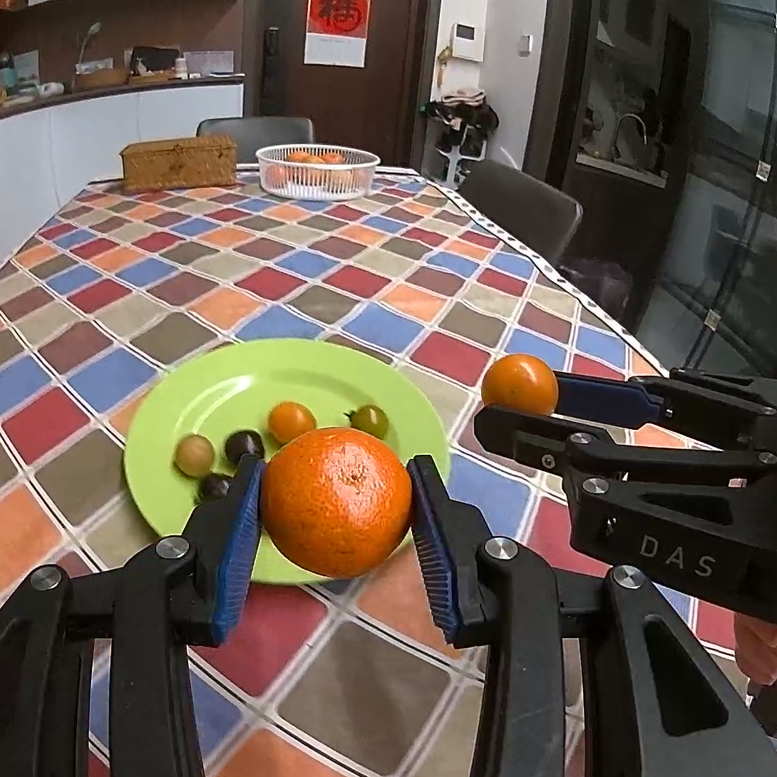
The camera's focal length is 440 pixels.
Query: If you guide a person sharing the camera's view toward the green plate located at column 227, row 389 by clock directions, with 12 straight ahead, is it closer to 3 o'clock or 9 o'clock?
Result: 9 o'clock
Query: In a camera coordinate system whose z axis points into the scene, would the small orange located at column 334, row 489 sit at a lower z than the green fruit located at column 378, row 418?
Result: yes
